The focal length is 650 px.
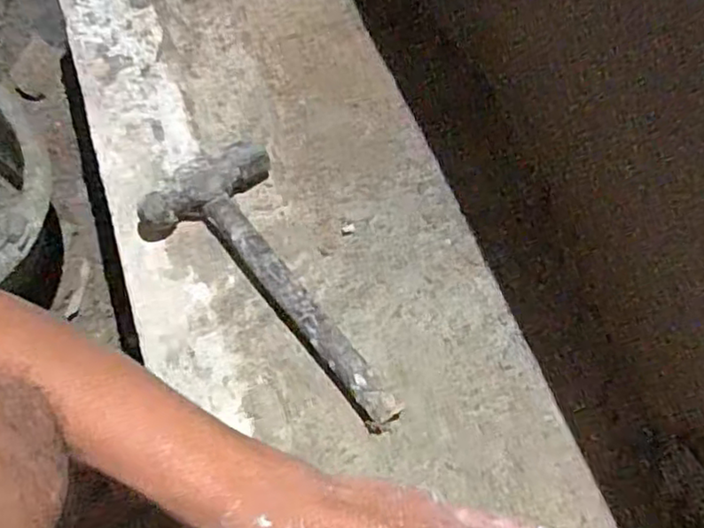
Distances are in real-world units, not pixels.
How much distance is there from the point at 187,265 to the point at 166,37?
20.6 cm

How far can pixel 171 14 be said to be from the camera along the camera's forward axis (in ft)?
1.78

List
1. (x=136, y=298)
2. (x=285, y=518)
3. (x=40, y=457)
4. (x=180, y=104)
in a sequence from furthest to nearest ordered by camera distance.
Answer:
1. (x=180, y=104)
2. (x=136, y=298)
3. (x=285, y=518)
4. (x=40, y=457)

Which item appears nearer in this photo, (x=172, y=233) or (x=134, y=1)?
(x=172, y=233)

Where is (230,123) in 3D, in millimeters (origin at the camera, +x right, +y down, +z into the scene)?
(-94, -108, 501)

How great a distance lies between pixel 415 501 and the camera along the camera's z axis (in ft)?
1.18

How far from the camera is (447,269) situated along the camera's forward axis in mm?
456

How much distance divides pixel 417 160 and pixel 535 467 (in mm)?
232

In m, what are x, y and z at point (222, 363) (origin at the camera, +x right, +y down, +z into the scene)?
(-0.085, 0.065, 0.424)

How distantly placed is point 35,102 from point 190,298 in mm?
416

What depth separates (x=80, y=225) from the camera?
698mm

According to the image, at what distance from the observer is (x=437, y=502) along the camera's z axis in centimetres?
36.6

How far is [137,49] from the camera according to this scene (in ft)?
1.73

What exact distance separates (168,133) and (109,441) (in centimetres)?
24.9

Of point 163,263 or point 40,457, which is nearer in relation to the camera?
point 40,457

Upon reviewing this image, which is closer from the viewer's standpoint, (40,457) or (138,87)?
(40,457)

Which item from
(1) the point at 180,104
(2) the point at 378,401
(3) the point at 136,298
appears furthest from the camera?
(1) the point at 180,104

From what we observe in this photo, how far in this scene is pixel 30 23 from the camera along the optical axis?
0.70m

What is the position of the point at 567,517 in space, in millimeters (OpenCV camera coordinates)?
(131, 154, 393)

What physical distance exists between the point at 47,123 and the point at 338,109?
0.38 m

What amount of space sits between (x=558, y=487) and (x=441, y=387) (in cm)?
9.2

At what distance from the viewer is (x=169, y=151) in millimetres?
488

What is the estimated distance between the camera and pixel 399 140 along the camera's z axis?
1.633 feet
